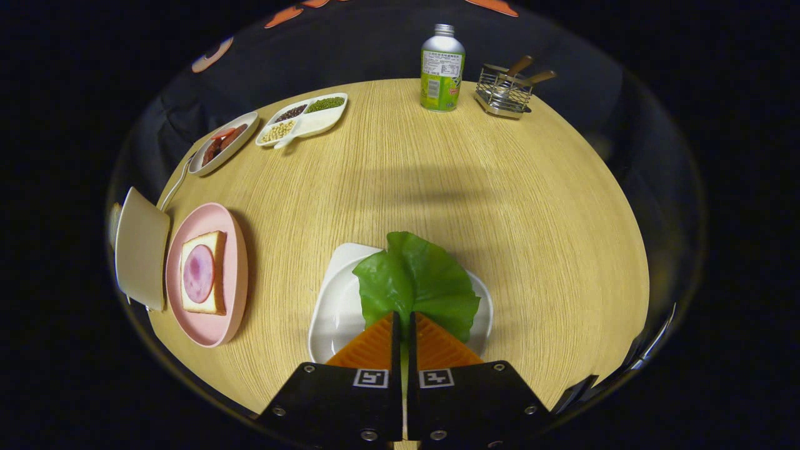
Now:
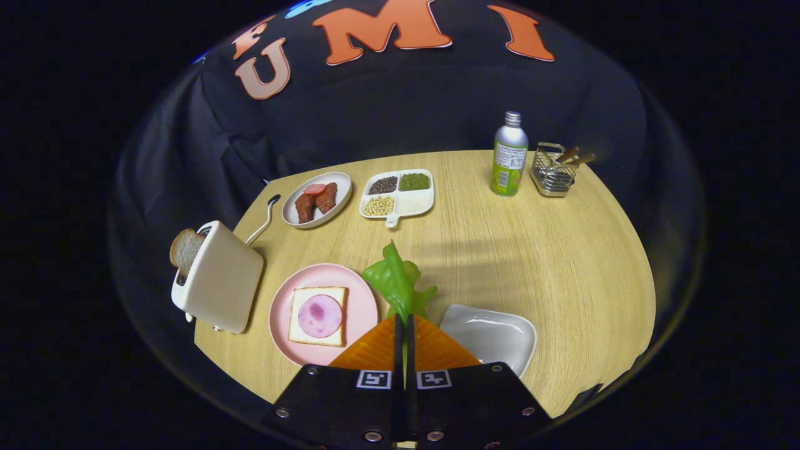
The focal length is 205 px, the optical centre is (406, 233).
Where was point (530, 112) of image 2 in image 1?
[482, 46]
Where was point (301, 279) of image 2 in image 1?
[188, 232]
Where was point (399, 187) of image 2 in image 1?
[305, 111]
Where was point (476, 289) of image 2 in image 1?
[388, 220]
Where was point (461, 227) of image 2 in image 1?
[373, 141]
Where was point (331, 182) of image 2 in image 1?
[242, 124]
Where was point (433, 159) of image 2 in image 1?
[357, 87]
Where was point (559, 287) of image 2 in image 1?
[523, 222]
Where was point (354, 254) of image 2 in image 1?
[240, 190]
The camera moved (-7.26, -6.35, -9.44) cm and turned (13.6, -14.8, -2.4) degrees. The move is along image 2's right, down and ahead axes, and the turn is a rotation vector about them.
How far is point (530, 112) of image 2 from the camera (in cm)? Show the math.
Match in image 1: (482, 46)
Lens distortion: too large to triangulate
Depth: about 40.5 cm
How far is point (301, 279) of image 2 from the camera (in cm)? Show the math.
Match in image 1: (188, 232)
Lens distortion: too large to triangulate
Depth: about 32.5 cm
